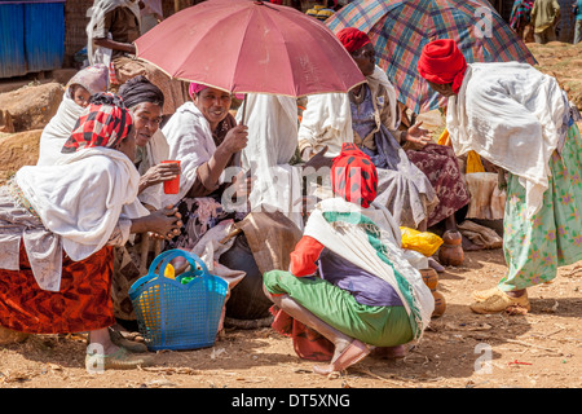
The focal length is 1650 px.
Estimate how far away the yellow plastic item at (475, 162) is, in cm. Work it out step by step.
Edge pixels: (473, 151), (473, 173)
Physical span ≈ 23.5 cm
Span in the image = 173 − 151 = 22 px
Depth = focal length × physical span ÷ span in the image = 1650 × 23.5 ÷ 22 = 1762.5 cm
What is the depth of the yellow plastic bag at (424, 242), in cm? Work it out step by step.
Edge pixels: (400, 229), (442, 243)
Physical span ≈ 36.0 cm
Span in the image = √((442 − 400)² + (243 − 229)²) = 44 px
Depth = focal length × physical span ÷ span in the image = 1650 × 36.0 ÷ 44 = 1350.0 cm
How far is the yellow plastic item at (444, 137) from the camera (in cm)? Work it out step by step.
Edge pixels: (444, 128), (444, 145)
Physical span ≈ 18.3 cm
Span in the image = 145 − 128 = 17 px
Depth = focal length × physical span ÷ span in the image = 1650 × 18.3 ÷ 17 = 1776.2 cm
